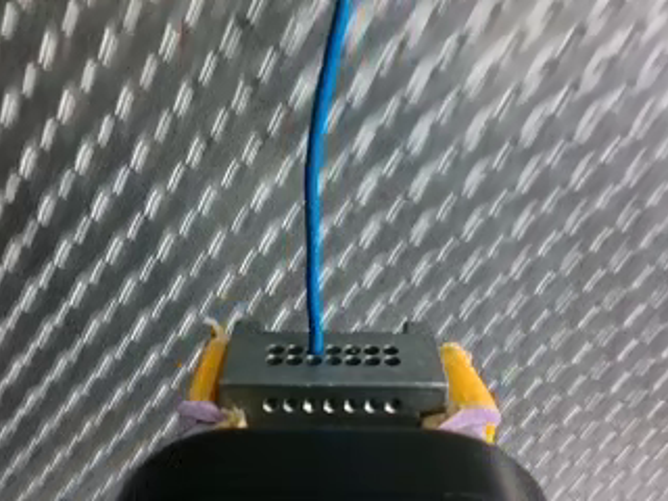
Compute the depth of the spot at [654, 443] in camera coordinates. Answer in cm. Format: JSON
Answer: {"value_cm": 31.3}
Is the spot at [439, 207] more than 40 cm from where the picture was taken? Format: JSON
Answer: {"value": false}
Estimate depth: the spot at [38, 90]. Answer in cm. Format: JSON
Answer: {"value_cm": 21.4}
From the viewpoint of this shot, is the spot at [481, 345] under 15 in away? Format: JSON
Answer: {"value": true}
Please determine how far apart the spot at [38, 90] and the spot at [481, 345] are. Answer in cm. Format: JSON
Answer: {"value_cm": 20.1}
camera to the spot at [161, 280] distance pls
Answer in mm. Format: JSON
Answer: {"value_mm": 254}
